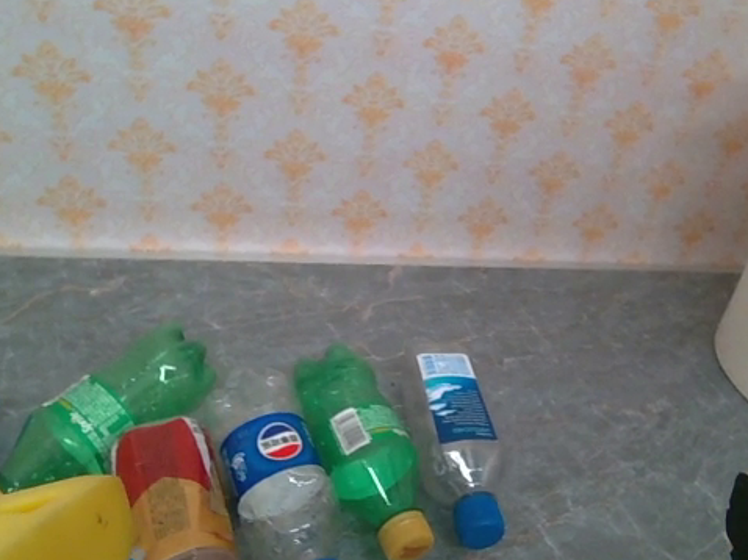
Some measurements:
Q1. Treated as a south-up map, would the green bottle at pixel (x=362, y=441) lie to the south of the yellow cap at pixel (x=407, y=535)?
A1. yes

Q2. Would choosing the green bottle at pixel (x=362, y=441) be an error if the request was for whichever of the green bottle at pixel (x=362, y=441) and the blue cap at pixel (x=479, y=523) is further left in the image?
A2. no

Q3. To guide a person at the camera from the green bottle at pixel (x=362, y=441) to the blue cap at pixel (x=479, y=523), do I say go right or left?
A3. right

Q4. Should I tell someone to clear more table space for the green bottle at pixel (x=362, y=441) than for the yellow cap at pixel (x=407, y=535)?
A4. yes

Q5. If the arm's fingers were set just wide enough for the blue cap at pixel (x=479, y=523), would they be too narrow for the green bottle at pixel (x=362, y=441)?
A5. yes

